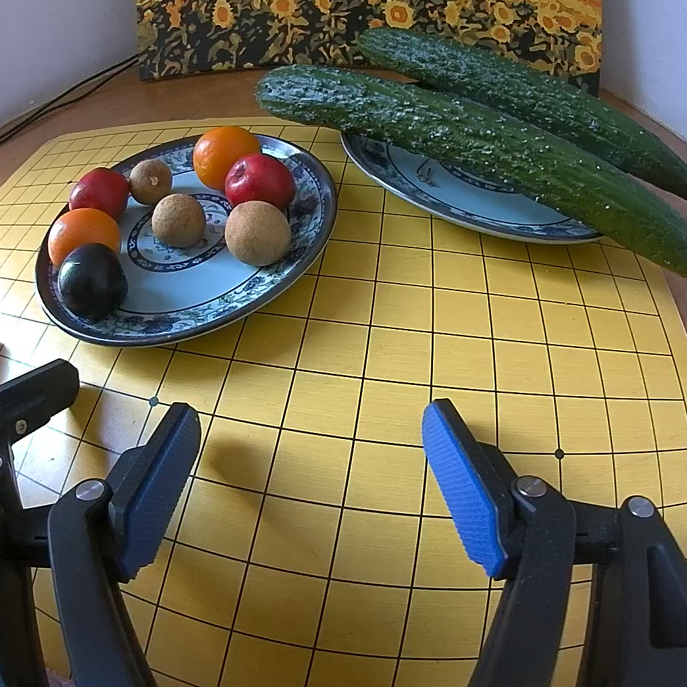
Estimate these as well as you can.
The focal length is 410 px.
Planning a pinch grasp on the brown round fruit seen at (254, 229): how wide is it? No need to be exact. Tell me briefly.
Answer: About 26mm, judging by the image.
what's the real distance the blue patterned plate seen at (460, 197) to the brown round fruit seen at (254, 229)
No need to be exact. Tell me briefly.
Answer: About 105mm, straight-line.
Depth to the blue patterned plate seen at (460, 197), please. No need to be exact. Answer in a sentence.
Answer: It's roughly 189mm from the lens.
